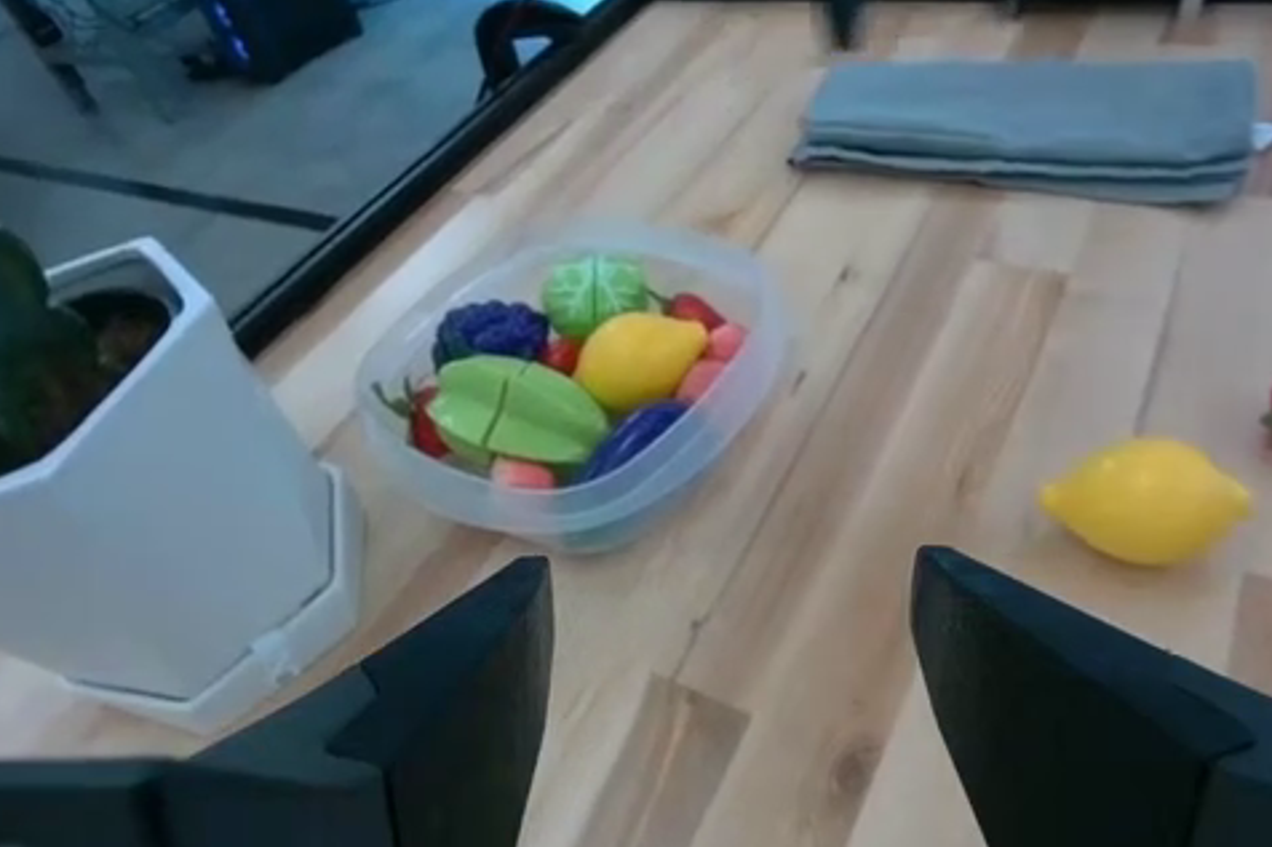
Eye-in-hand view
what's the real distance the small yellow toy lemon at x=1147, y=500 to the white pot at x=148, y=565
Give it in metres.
0.328 metres
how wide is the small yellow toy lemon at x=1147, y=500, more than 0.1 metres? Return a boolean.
false
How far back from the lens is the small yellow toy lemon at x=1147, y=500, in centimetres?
28.5 centimetres
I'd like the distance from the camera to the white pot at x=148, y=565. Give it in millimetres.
277 millimetres
